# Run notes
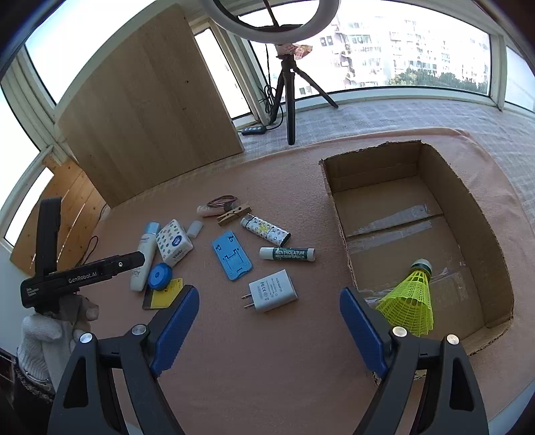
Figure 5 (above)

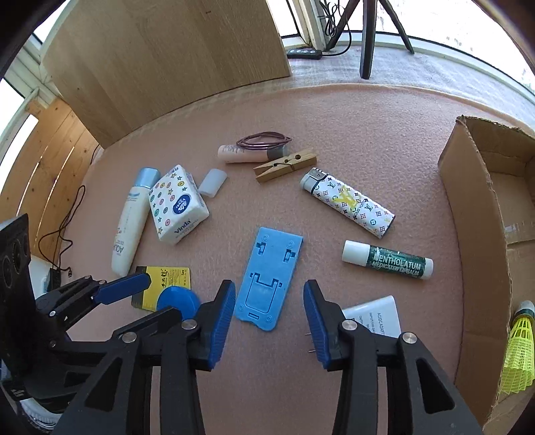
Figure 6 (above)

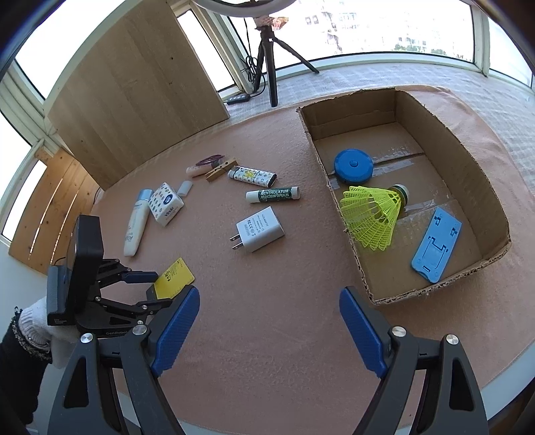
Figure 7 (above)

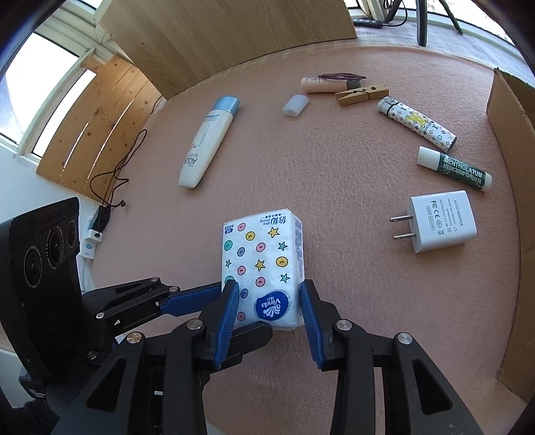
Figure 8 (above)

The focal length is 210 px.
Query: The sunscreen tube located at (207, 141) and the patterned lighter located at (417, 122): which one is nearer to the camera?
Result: the patterned lighter
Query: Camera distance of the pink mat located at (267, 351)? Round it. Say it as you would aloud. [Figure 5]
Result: twenty-one centimetres
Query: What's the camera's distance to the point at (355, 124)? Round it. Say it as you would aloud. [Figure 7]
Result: twenty-six centimetres
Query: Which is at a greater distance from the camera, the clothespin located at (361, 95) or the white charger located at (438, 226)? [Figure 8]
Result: the clothespin
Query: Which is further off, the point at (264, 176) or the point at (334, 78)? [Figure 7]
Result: the point at (334, 78)
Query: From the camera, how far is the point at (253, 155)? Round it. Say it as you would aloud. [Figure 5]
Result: forty-three centimetres
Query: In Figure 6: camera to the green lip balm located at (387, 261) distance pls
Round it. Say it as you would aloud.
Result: twelve centimetres
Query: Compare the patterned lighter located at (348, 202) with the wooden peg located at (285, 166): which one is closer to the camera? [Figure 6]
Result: the patterned lighter
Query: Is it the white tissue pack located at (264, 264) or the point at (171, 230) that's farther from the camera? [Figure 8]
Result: the point at (171, 230)
